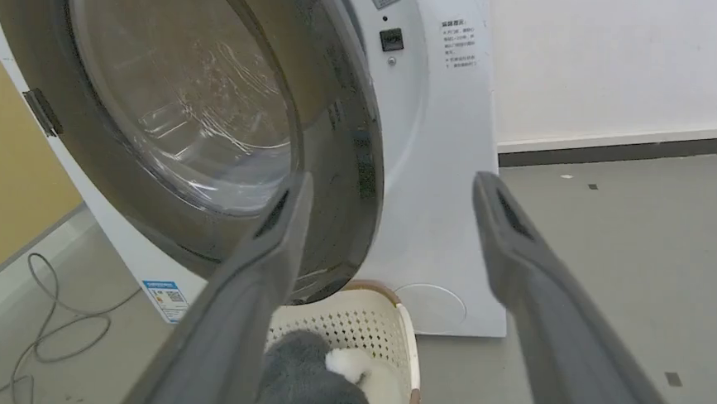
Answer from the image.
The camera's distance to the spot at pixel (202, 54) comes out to 492 millimeters.
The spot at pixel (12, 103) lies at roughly 1029 millimeters from the camera.
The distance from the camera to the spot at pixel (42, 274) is 1118 millimeters.
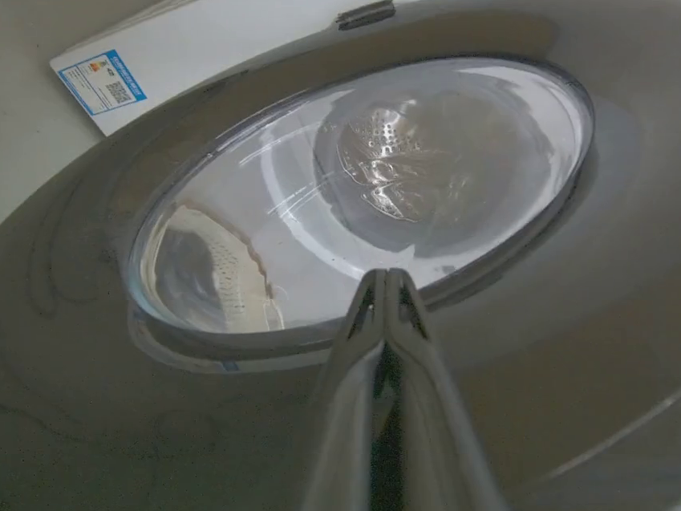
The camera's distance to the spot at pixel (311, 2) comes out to 434 millimeters.
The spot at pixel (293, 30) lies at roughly 460 millimeters from the camera.
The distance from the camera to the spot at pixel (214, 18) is 480 millimeters.
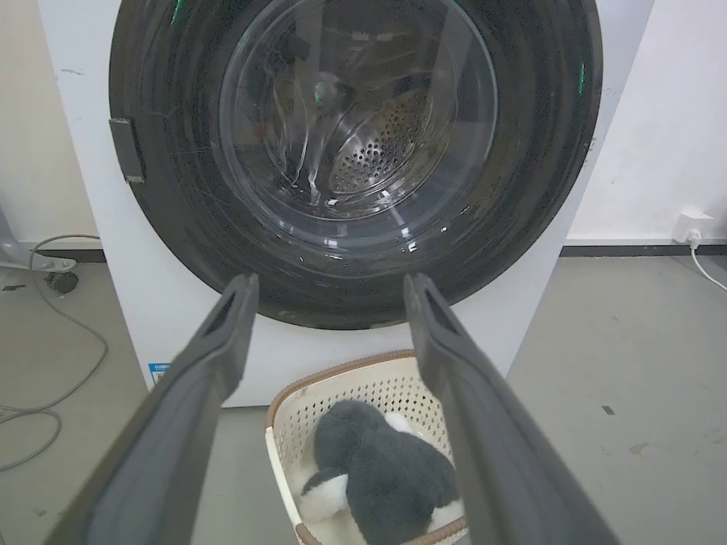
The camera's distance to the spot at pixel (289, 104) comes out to 416 millimeters.
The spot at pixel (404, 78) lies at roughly 419 millimeters from the camera.
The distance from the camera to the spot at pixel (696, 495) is 600 millimeters.
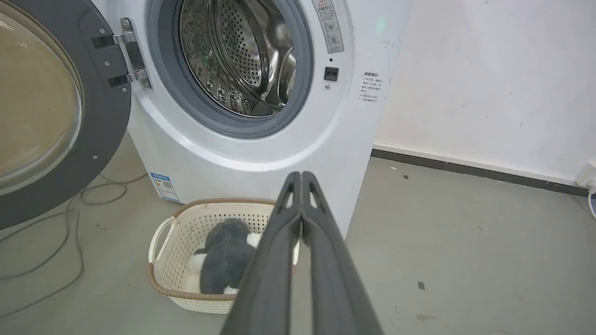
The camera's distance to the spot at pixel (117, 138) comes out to 481 millimeters.
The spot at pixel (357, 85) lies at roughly 373 millimeters from the camera.
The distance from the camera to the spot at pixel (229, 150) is 557 millimeters.
